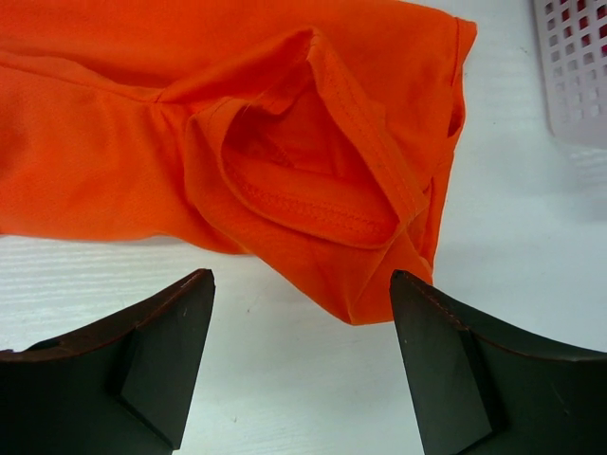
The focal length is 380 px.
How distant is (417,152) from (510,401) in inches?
7.31

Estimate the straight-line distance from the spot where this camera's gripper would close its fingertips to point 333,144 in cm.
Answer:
7.4

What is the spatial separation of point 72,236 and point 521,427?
202 millimetres

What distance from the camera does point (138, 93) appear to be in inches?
7.08

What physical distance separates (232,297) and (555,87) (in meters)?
0.256

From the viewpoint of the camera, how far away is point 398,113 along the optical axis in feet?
0.742

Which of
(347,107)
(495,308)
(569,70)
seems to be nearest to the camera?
(347,107)

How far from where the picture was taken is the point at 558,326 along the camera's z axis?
283mm

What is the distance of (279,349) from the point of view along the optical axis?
233 mm

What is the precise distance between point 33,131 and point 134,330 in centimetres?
13.9

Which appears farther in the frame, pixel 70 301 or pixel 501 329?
pixel 70 301

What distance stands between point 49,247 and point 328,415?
0.196 meters

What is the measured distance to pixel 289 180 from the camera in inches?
6.76

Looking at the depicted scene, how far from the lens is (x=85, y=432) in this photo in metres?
0.067

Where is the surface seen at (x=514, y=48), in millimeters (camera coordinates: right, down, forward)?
(153, -127, 264)

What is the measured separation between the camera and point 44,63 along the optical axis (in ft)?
0.567

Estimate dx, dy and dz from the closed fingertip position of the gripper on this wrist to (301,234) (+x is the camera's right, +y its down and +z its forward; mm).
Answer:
(0, -17, 20)

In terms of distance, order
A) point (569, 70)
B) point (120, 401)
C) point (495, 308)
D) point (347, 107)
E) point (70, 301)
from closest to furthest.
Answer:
1. point (120, 401)
2. point (347, 107)
3. point (70, 301)
4. point (569, 70)
5. point (495, 308)

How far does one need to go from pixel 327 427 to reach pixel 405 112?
20.8 cm

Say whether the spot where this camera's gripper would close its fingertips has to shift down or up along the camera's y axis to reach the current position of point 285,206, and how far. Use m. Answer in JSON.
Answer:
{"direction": "up", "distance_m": 0.030}

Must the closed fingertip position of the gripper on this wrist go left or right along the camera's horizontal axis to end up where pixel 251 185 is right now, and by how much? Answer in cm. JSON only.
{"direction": "left", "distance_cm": 2.2}

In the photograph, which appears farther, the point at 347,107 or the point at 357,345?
the point at 357,345

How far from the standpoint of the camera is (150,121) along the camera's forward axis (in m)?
0.181

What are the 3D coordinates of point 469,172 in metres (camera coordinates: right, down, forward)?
(0.118, -0.038, 0.259)

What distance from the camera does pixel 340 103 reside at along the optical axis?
0.527 feet

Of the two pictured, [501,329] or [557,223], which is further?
[557,223]

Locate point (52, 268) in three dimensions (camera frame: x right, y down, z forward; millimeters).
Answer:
(-135, 23, 201)
